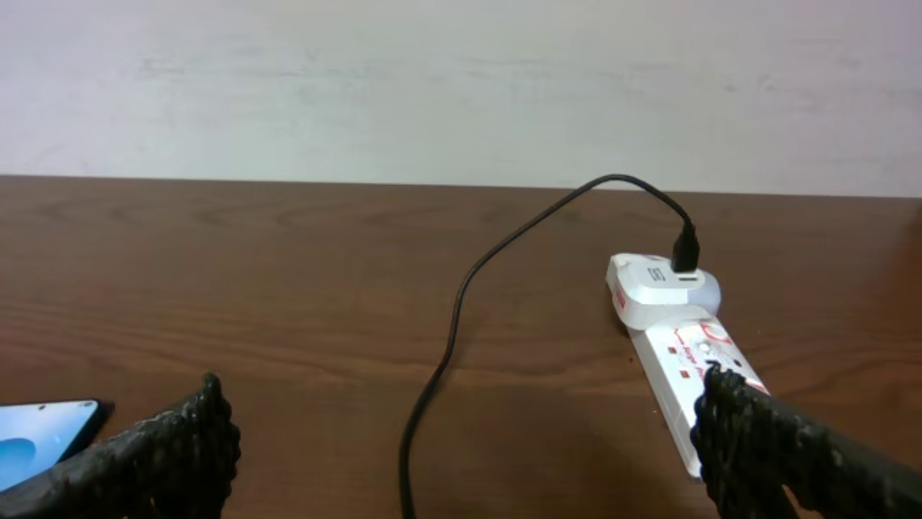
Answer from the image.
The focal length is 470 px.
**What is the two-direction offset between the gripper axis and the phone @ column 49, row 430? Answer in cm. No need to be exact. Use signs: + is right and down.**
(-25, 14)

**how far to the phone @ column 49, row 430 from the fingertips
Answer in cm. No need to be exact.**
32

